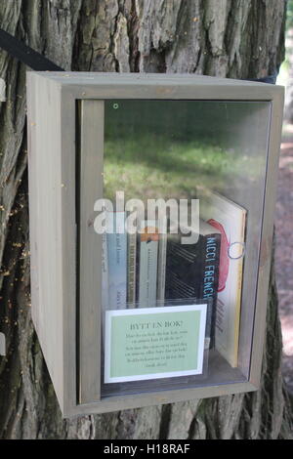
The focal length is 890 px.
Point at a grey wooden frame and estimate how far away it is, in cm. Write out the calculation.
Pixel: (74, 233)
Opposite edges: (92, 412), (121, 75)
Apparent size = √((121 - 92)² + (412 - 75)²) = 338 px
True size ≈ 47.0 cm
Depth = focal length × true size / apparent size = 890 × 47.0 / 338 = 123.8 cm
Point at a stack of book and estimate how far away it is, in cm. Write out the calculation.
Pixel: (182, 268)
Opposite edges: (104, 256), (240, 277)
Apparent size = √((240 - 104)² + (277 - 256)²) = 138 px
True size ≈ 21.1 cm
Depth = focal length × true size / apparent size = 890 × 21.1 / 138 = 136.1 cm
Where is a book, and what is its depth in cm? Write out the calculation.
Pixel: (228, 270)
Opposite edges: (224, 197), (231, 365)
Apparent size = √((231 - 224)² + (365 - 197)²) = 168 px
True size ≈ 25.7 cm
Depth = focal length × true size / apparent size = 890 × 25.7 / 168 = 136.1 cm
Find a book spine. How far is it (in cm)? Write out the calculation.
Pixel: (210, 277)
Opposite edges: (210, 234), (210, 346)
Apparent size = 346 - 234 = 112 px
True size ≈ 17.0 cm
Depth = focal length × true size / apparent size = 890 × 17.0 / 112 = 135.1 cm
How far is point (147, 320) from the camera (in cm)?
128.1
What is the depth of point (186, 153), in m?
1.448
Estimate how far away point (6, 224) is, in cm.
152.2
